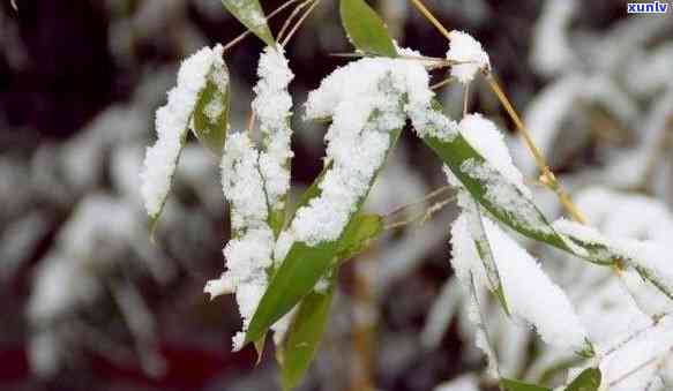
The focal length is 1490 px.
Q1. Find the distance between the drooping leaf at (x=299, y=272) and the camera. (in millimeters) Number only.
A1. 543

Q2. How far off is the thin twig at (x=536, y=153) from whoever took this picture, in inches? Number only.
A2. 23

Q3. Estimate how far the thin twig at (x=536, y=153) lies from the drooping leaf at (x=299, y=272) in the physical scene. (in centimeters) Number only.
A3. 11

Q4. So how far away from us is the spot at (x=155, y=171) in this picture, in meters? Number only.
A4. 0.59

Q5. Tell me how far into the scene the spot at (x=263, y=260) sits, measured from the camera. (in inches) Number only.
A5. 23

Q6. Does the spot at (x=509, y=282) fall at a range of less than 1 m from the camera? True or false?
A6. true

